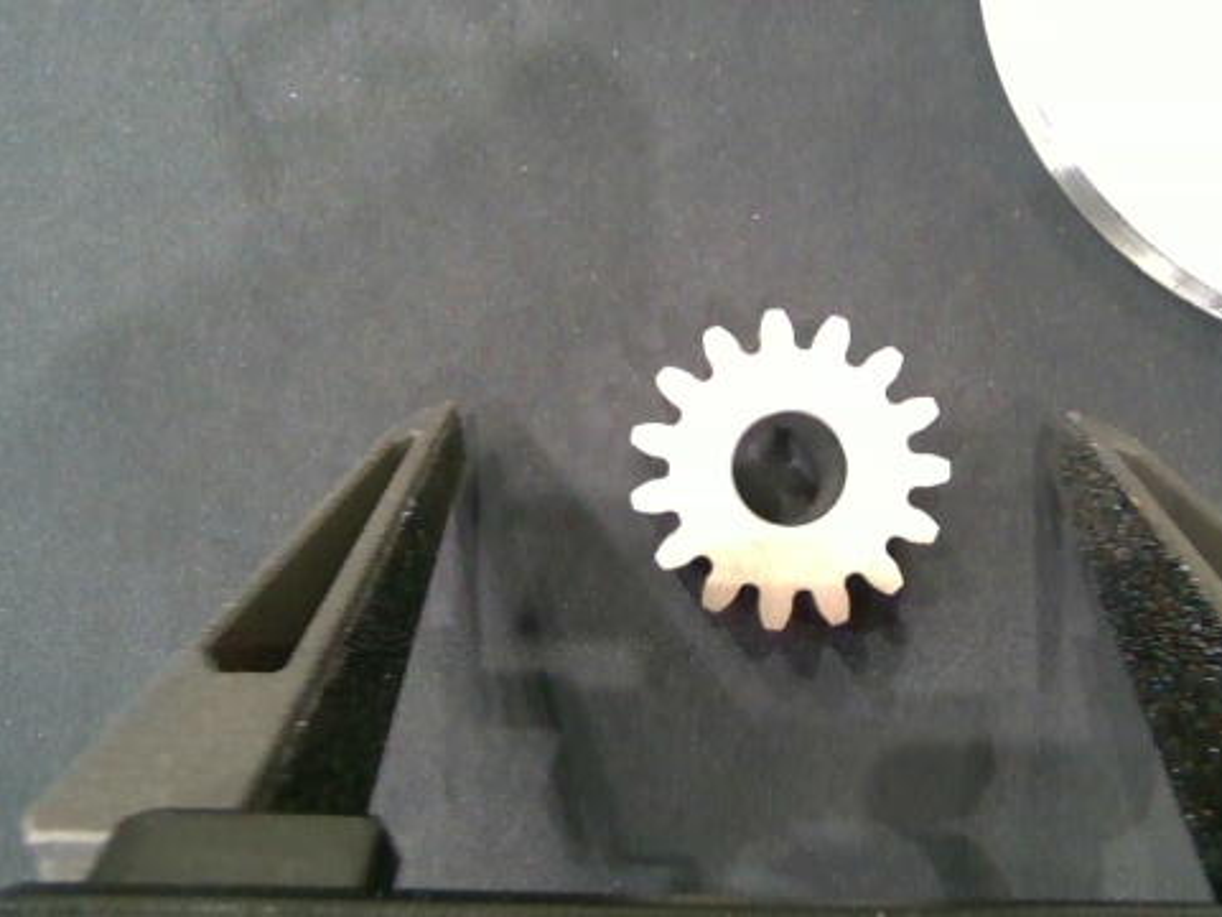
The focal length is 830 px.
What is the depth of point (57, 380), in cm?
13.1
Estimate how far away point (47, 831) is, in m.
0.063
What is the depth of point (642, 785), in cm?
13.2
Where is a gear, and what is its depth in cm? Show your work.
Position in the image: (795, 559)
Endpoints: (790, 322), (790, 615)
Size in pixels = 615 − 322 = 293 px
Actual size ≈ 3.8 cm
Depth = focal length × actual size ÷ size in pixels = 830 × 3.8 ÷ 293 = 10.8 cm
